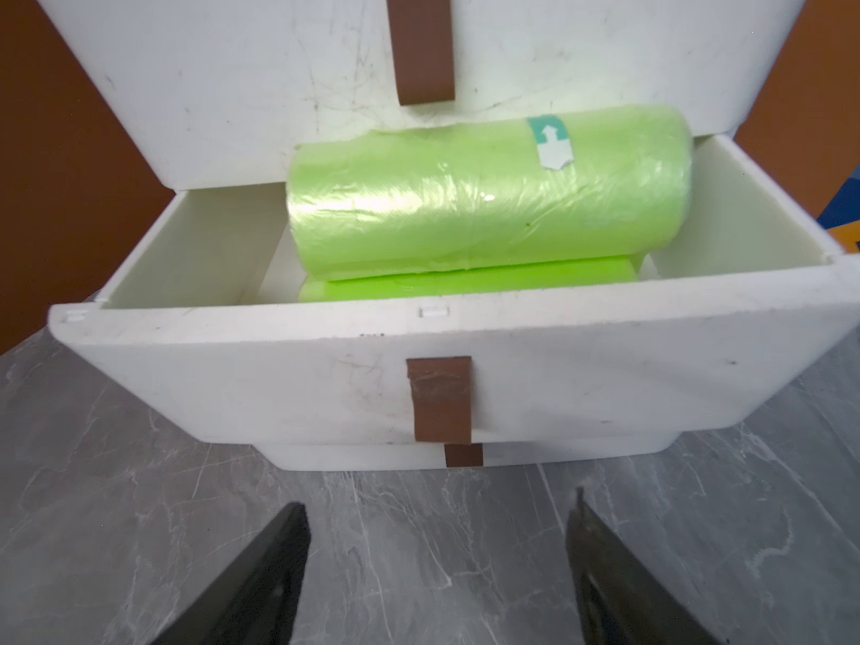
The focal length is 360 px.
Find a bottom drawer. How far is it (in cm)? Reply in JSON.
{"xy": [665, 355], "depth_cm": 11.5}
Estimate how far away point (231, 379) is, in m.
0.13
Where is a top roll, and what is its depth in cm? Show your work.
Location: (450, 198)
Edges: (289, 214), (689, 174)
Apparent span = sqrt((689 - 289)^2 + (214 - 174)^2) = 402 px
Actual span ≈ 13.1 cm
Depth = focal length * actual span / apparent span = 360 * 13.1 / 402 = 11.7 cm
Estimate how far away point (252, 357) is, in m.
0.12
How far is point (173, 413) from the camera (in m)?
0.15
